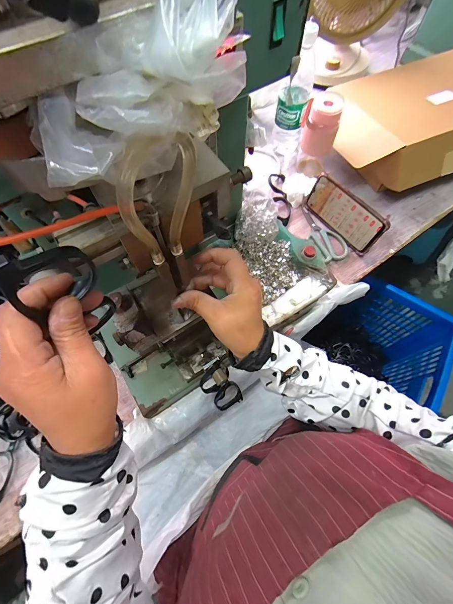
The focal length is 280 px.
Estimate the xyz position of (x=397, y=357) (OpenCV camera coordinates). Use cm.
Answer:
(69.2, 22.4, 114.2)

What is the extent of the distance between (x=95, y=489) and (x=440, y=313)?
1.01 metres

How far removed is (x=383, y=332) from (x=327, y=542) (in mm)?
1044

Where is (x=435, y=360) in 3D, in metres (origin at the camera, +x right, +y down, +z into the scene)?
(0.641, 0.179, 0.868)

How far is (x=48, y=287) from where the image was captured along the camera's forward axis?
0.573 ft

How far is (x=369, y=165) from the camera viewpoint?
598mm

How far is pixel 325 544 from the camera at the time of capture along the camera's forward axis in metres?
0.21

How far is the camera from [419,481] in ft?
0.70

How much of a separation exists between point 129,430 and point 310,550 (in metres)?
0.28

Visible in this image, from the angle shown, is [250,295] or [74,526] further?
[250,295]

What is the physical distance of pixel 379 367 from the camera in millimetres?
1180

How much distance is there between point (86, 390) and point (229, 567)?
18.7cm

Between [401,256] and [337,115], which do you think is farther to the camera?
[401,256]

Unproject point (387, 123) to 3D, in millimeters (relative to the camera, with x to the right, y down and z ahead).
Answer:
(568, -633, 995)

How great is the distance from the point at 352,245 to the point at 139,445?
518mm

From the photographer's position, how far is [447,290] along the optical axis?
4.369ft

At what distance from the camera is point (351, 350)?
106.2 cm

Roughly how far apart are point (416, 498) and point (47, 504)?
0.26 m

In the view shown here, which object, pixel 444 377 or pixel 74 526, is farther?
pixel 444 377

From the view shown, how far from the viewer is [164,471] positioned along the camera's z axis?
484mm

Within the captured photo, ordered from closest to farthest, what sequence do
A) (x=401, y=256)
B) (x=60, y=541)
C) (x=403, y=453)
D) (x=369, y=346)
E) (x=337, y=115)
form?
1. (x=60, y=541)
2. (x=403, y=453)
3. (x=337, y=115)
4. (x=369, y=346)
5. (x=401, y=256)

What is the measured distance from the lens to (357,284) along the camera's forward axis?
533 millimetres

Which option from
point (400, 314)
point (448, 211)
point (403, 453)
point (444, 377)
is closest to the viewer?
point (403, 453)
